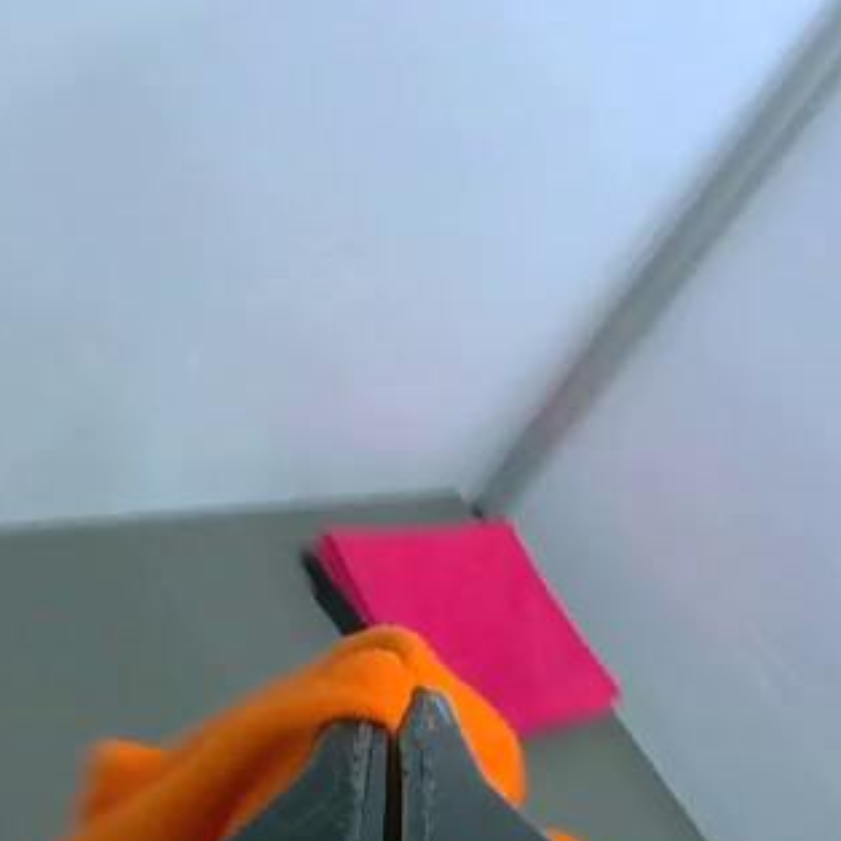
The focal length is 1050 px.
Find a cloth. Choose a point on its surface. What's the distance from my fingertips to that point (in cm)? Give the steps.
Where the fingertips would meet: pixel (395, 715), depth: about 14.9 cm
Cloth: pixel (462, 585), depth: about 91.5 cm
Forward = object depth - fingertip depth = 91.5 - 14.9 = 76.6 cm
Right of the fingertips: about 6.3 cm
Down from the fingertips: about -1.5 cm
Total distance = sqrt(forward^2 + right^2 + down^2) = sqrt(76.6^2 + 6.3^2 + (-1.5)^2) = 76.9 cm
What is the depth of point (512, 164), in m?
0.751
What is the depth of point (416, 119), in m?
0.670
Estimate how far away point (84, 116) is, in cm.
55.3
